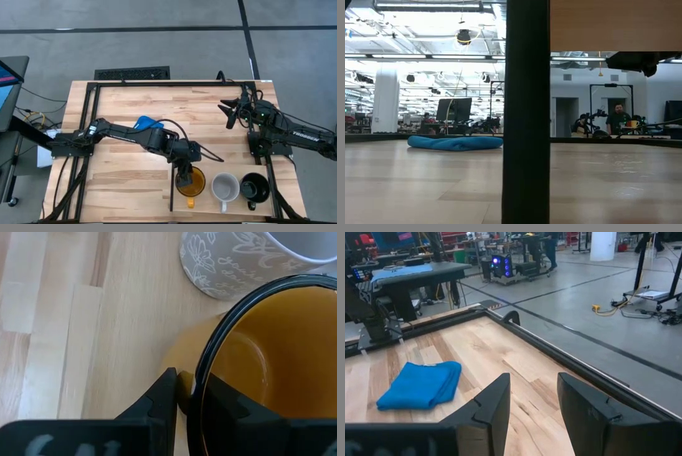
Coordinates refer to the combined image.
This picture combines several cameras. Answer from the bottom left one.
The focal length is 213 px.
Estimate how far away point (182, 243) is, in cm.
18.6
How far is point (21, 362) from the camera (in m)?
0.269
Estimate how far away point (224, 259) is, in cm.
14.2
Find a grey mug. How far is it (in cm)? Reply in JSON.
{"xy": [249, 253], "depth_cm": 12.5}
